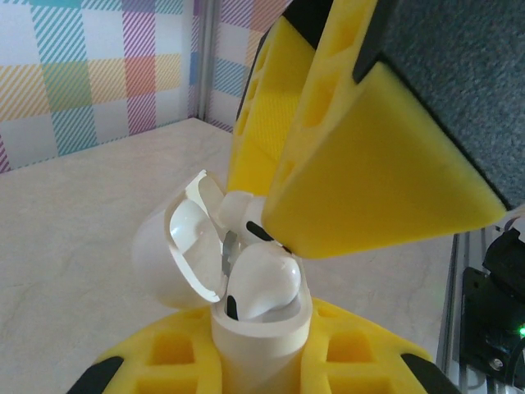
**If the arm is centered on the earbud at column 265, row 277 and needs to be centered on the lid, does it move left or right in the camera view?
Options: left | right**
left

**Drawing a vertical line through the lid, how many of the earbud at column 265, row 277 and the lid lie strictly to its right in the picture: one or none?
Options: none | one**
one

